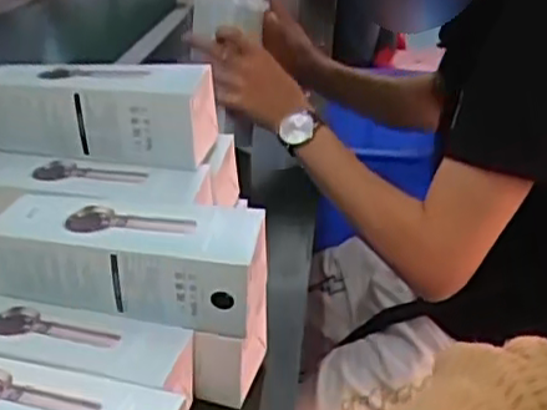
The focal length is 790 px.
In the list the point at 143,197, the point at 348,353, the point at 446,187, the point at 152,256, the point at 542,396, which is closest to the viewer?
the point at 542,396

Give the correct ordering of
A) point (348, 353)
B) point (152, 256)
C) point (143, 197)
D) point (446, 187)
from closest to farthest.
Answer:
point (152, 256)
point (143, 197)
point (446, 187)
point (348, 353)

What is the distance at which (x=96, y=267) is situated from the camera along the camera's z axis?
47.5 centimetres

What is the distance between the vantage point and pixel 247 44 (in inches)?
33.83

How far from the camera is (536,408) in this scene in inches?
12.99

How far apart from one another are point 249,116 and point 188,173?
315 mm

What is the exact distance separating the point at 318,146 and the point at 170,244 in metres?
0.42

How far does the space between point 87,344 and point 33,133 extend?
17.5 centimetres

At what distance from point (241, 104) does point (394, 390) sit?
1.163ft

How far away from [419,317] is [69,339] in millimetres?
512

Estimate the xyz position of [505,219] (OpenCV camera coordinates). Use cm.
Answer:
(22.4, 1.4, 76.0)

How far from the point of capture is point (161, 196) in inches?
20.87

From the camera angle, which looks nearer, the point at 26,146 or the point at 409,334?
the point at 26,146

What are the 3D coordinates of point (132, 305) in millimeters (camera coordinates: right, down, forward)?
(-86, 62, 490)

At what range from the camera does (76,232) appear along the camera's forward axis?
0.47m

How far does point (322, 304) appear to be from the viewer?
1.05 m

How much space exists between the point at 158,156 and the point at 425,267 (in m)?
0.32

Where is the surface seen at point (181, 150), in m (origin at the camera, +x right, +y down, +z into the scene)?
(-0.065, -0.039, 0.561)

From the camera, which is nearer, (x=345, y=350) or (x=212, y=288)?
(x=212, y=288)

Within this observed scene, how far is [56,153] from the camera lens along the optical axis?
1.873 ft

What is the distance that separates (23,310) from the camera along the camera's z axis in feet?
1.61

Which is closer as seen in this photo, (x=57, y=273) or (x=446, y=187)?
(x=57, y=273)

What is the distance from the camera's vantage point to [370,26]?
51.27 inches
